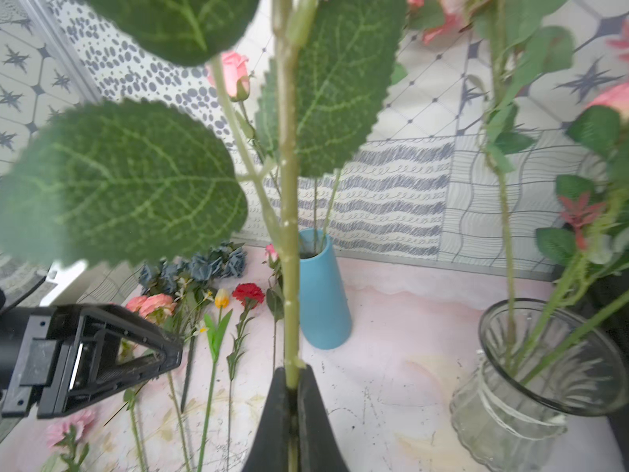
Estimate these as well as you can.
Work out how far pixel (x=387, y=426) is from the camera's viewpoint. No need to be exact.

412 mm.

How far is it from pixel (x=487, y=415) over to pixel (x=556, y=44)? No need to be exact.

340 mm.

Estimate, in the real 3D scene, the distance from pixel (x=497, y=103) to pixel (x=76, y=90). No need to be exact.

852 mm.

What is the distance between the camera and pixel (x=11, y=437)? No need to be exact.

470 mm.

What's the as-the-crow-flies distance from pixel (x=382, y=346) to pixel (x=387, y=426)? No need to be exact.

116 mm.

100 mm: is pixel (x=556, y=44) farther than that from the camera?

Yes.

